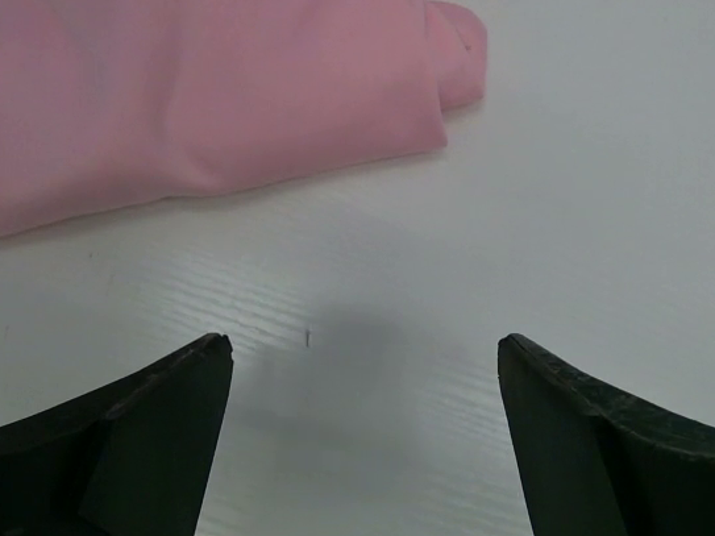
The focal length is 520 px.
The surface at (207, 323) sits 211 millimeters from the camera.
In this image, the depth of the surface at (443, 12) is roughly 228 millimeters.
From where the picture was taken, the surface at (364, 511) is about 202 millimeters away.
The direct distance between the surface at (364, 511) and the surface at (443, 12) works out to 214 millimeters.
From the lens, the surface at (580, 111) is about 238 millimeters away.
